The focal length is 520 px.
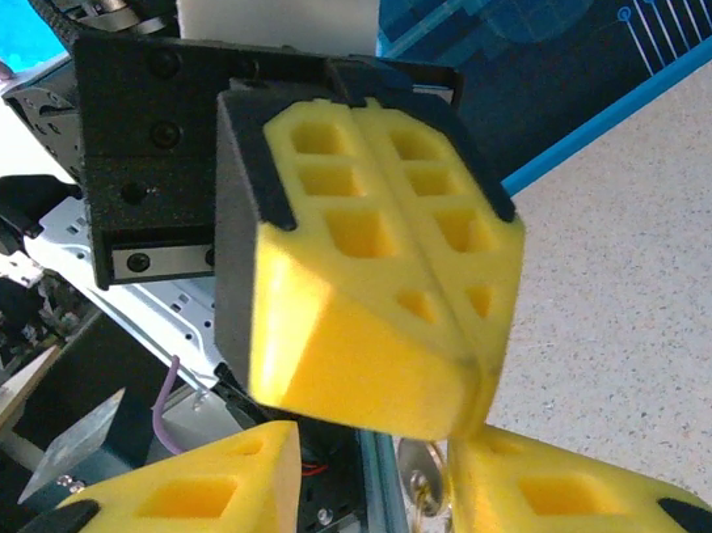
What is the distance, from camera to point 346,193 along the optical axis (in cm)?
9.1

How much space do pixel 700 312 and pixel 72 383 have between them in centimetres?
236.1

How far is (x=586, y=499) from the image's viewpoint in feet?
0.23

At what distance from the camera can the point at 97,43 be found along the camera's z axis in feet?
0.32

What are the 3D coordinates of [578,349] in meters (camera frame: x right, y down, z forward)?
(0.185, 0.068, 0.422)

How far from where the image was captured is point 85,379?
218.3cm

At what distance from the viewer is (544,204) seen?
2.019 feet

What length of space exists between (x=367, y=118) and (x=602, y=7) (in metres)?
0.72

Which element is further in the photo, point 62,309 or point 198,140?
point 62,309

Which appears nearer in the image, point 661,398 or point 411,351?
point 411,351

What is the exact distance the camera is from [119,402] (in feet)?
2.68

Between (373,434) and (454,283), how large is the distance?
0.45m

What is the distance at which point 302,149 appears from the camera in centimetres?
9.5

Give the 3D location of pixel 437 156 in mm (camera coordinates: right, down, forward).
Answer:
(16, -22, 103)

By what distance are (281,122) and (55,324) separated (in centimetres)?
391.6

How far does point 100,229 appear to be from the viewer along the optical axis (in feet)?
0.40

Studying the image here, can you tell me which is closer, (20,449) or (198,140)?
(198,140)

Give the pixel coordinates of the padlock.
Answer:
[422, 476]
